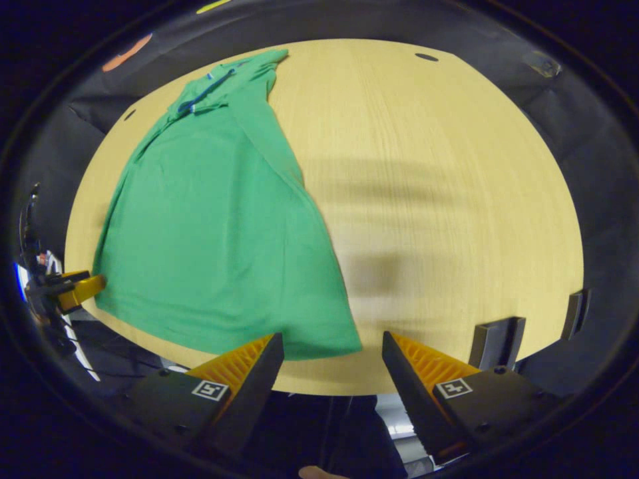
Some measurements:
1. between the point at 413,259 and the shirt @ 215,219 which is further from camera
the shirt @ 215,219
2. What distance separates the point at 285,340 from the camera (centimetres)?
15.6 centimetres
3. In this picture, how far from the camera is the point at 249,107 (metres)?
0.212 metres
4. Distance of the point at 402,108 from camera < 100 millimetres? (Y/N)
N
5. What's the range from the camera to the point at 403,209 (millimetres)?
165 millimetres
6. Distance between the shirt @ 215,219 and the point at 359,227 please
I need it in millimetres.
130 millimetres
